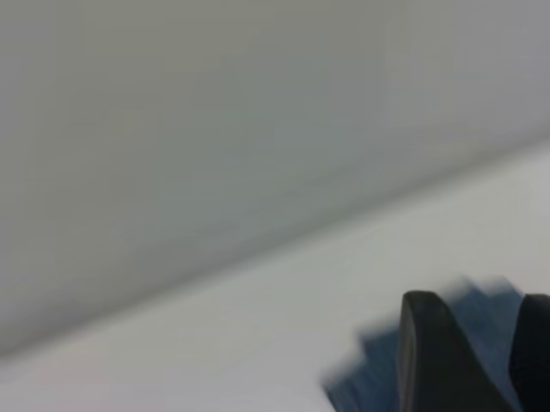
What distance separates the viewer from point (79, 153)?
0.61m

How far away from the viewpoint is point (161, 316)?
726mm

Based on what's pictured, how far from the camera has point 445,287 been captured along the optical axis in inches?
27.15

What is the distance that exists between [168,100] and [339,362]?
0.37 metres

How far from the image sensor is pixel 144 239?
0.75 metres

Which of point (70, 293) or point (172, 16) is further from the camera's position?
point (70, 293)

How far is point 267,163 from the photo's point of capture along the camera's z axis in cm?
71.9

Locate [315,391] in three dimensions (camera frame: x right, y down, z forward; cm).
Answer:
(4.2, 21.5, 63.1)

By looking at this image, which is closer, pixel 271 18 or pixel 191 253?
pixel 271 18

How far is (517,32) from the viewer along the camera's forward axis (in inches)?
26.84

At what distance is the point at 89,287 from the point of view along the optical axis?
2.557ft

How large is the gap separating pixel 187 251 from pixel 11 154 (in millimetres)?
292

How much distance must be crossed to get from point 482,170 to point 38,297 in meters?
0.69

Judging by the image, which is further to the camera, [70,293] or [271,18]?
[70,293]

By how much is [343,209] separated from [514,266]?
26.2 cm

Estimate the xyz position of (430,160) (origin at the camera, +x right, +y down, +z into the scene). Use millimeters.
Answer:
(234, -81, 821)

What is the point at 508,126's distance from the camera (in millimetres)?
812

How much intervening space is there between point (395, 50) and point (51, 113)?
0.40m

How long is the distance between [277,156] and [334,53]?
0.16 metres

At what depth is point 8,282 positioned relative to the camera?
2.361 feet

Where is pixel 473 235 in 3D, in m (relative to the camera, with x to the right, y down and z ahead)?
(0.266, 0.032, 0.733)
